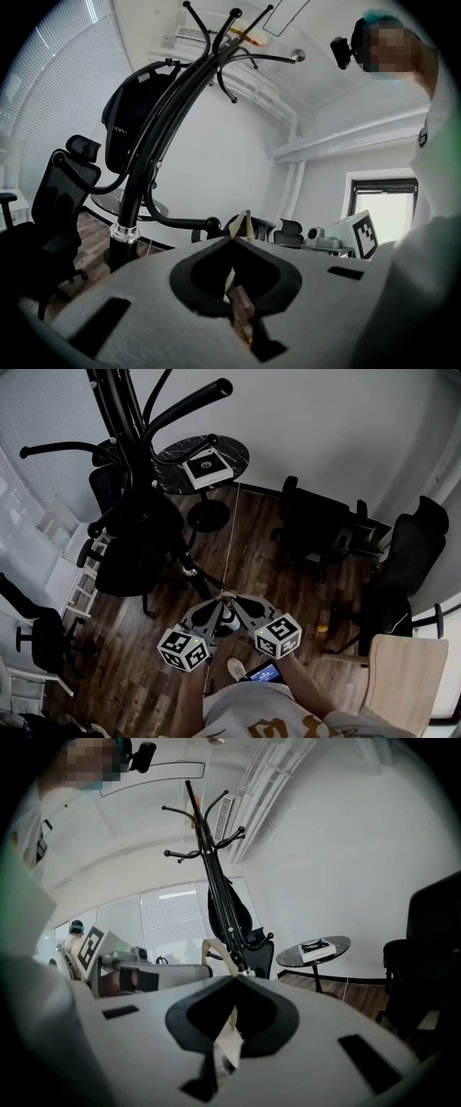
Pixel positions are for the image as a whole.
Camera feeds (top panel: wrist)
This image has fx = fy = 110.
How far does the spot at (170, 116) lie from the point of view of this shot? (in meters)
It's roughly 0.147 meters from the lens.
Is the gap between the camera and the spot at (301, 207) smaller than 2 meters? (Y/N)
Y.
